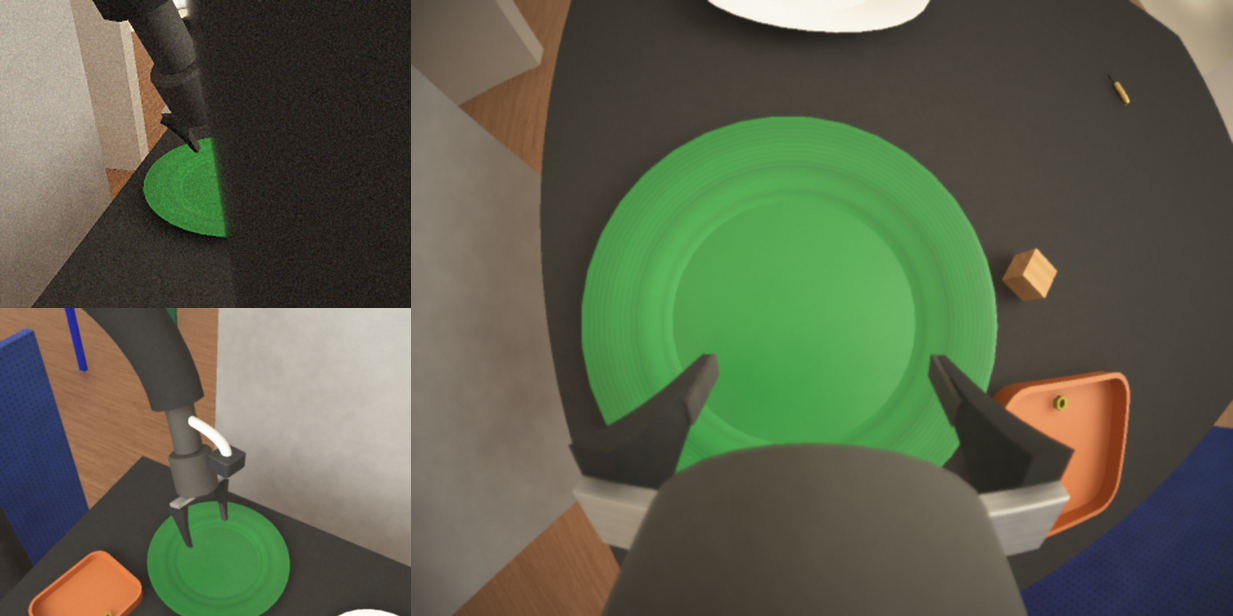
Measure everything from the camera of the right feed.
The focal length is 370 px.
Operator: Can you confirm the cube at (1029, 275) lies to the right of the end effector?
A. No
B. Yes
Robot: B.
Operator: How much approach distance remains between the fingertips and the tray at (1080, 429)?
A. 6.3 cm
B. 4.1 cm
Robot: A.
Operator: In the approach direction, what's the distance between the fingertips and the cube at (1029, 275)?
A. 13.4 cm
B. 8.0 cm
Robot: B.
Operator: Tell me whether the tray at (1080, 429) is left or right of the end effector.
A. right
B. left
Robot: A.
